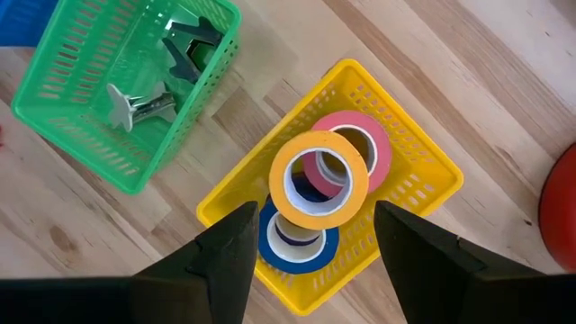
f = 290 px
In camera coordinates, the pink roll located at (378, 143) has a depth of 19 cm.
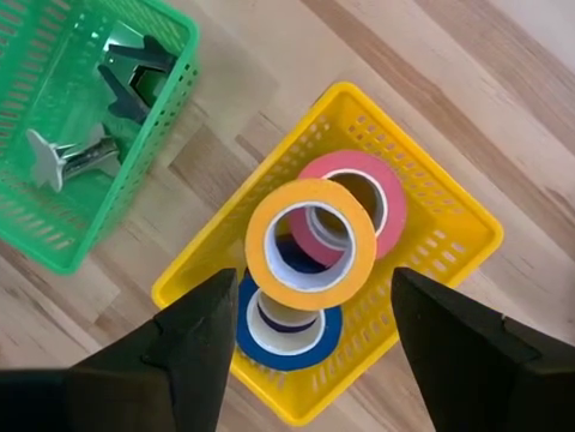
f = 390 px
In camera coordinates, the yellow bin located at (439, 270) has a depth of 21 cm.
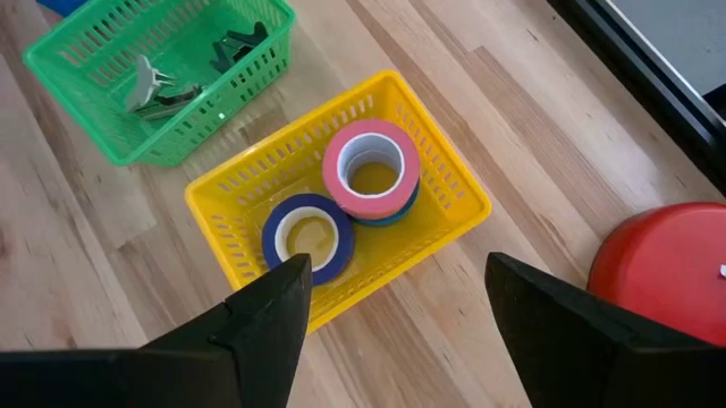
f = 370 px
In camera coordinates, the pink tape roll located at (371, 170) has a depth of 27 cm.
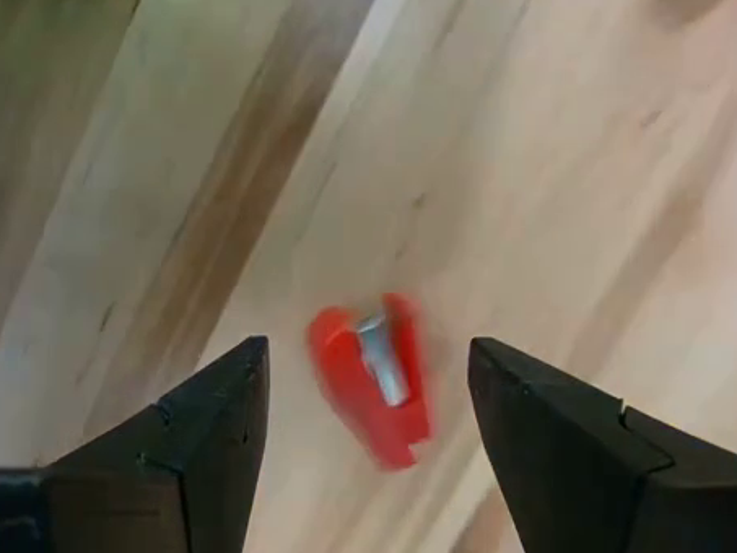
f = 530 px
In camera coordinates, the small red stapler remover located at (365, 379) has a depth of 12 cm.
